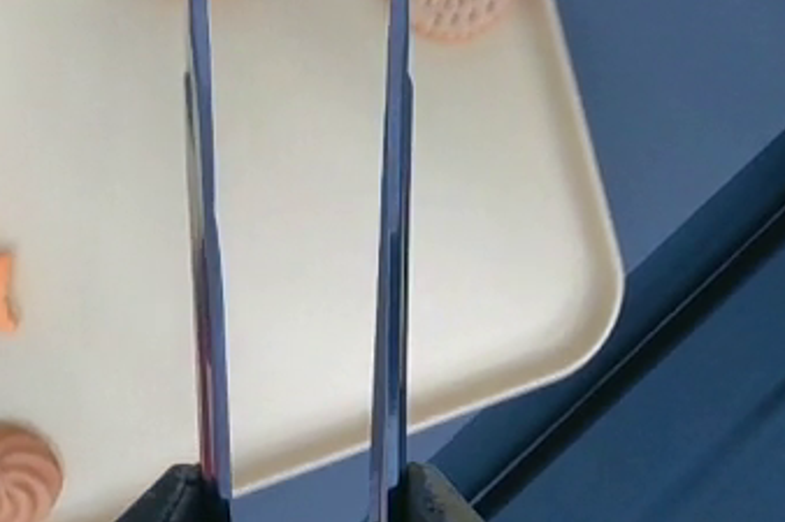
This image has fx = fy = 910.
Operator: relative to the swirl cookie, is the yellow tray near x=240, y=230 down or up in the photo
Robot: up
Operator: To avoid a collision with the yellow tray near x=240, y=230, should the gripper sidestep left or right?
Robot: right
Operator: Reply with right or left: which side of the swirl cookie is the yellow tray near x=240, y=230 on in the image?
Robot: right
